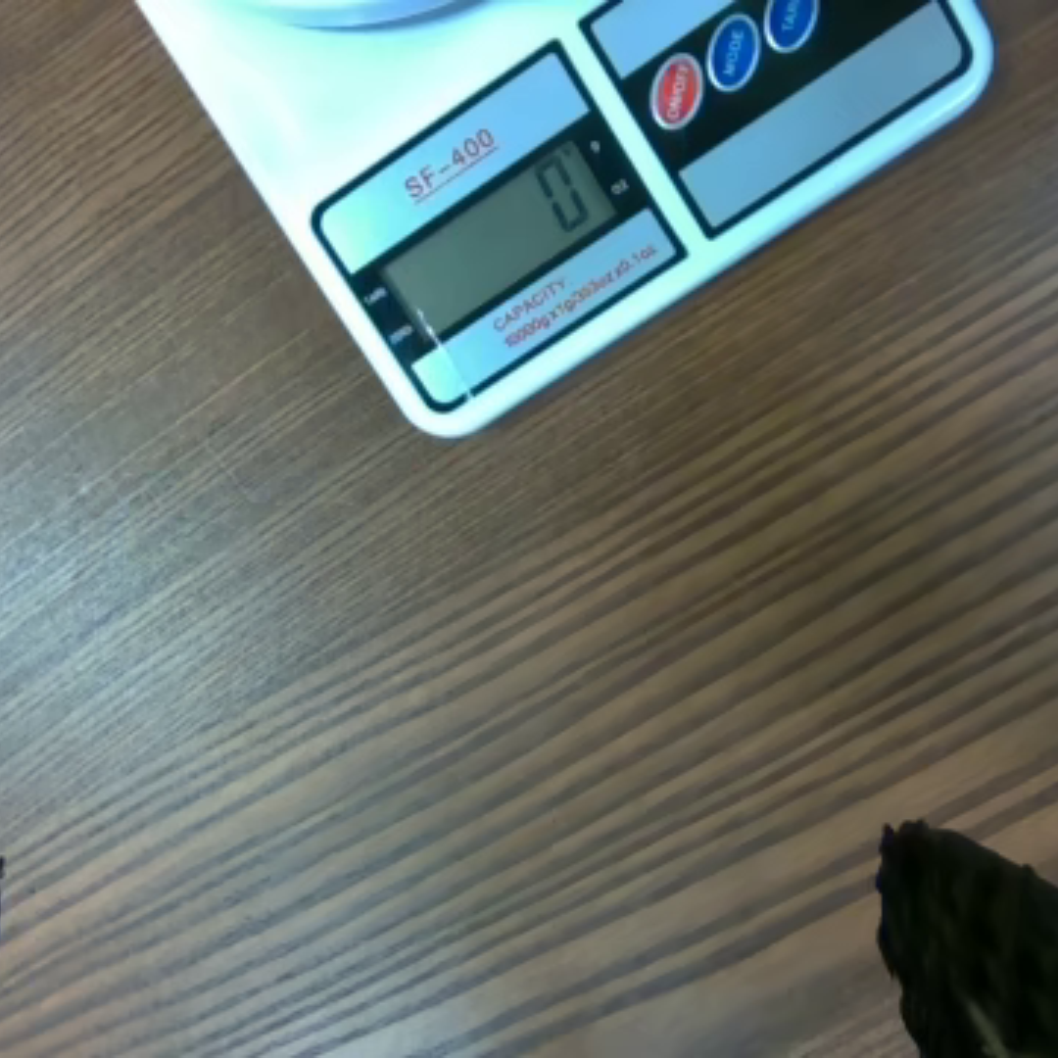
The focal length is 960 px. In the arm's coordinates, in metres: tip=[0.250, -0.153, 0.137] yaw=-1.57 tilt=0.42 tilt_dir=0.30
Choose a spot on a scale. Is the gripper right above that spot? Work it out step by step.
Scale: pixel (527, 160)
Spot straight below the gripper: (534, 635)
Gap right in the image ≈ -0.001 m
Gap up in the image ≈ 0.110 m
Image right, in the arm's axes = (cos(yaw), sin(yaw)) = (cos(-1.57), sin(-1.57)) = (0.001, -1.000)
Image up, in the arm's axes = (-sin(yaw), cos(yaw)) = (1.000, 0.001)
Move = gap right × image right + gap up × image up = -0.001 × (0.001, -1.000) + 0.110 × (1.000, 0.001) = (0.110, 0.001) m
Target = tip + move = (0.250, -0.153) + (0.110, 0.001) = (0.360, -0.152) m
Distance to move = √(0.110² + 0.001²) = 0.110 m
Lined up (within 0.02 m)? 0.110 ≥ 0.02, so no
